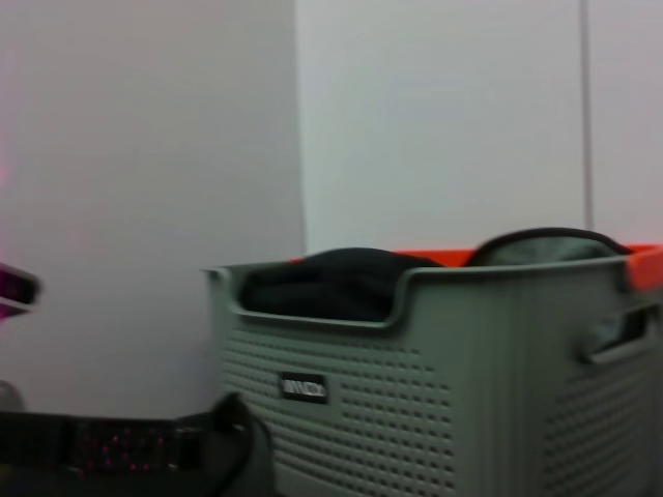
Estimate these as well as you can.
How far does the spot at pixel [423, 437] lie from the point of view of this shot? 0.408m or so.
How far is it from the spot at pixel [309, 48] over to the spot at pixel [164, 122]? roughly 0.226m
the depth at the spot at pixel [199, 21]? Estimated at 0.769m.
